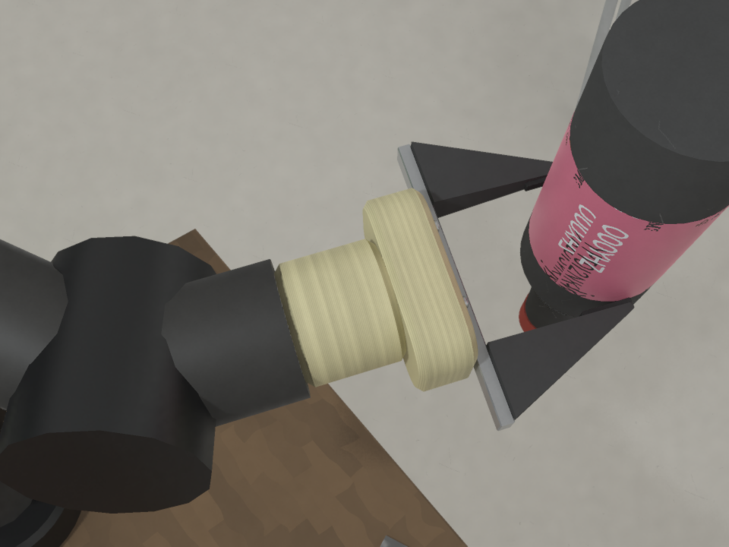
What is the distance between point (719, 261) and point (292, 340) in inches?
68.30

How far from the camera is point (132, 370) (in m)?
0.267

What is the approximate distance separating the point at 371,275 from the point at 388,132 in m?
1.816

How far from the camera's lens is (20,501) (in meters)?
0.491

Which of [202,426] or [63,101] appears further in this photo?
[63,101]

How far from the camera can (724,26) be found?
22.1 centimetres

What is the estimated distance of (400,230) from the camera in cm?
29.8

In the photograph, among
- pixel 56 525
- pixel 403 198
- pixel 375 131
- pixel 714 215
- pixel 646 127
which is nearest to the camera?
pixel 646 127

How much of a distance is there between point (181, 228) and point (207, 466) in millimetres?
1641

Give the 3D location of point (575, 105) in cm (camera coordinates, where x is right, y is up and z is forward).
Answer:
(59.6, 47.4, 212.9)

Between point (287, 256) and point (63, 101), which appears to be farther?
point (63, 101)

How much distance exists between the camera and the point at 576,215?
10.47 inches

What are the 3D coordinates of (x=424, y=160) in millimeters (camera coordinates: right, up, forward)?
(26, 49, 329)

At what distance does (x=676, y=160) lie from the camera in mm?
209

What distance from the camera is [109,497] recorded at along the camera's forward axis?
296 mm

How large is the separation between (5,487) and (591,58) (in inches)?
70.98

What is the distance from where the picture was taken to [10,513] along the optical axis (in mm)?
488

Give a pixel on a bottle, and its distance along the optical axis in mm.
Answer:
(633, 162), 221 mm
